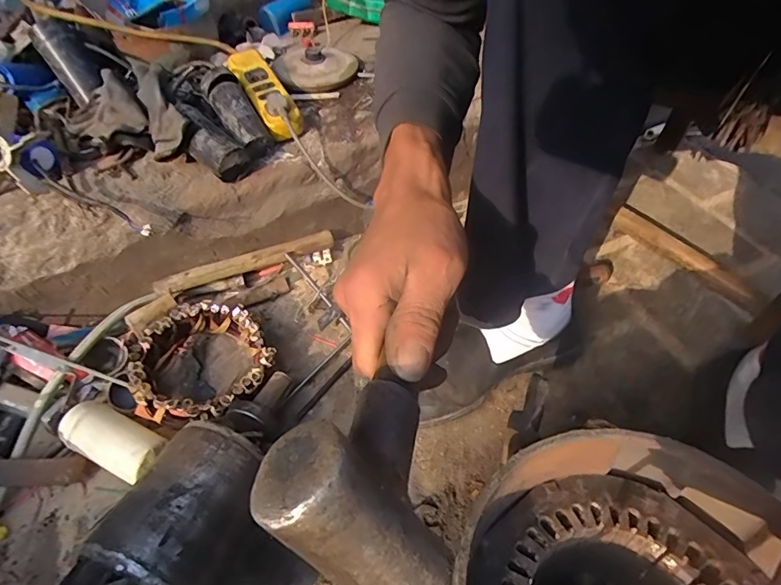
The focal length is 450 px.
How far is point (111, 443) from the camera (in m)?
0.480
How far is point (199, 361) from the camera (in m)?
0.528
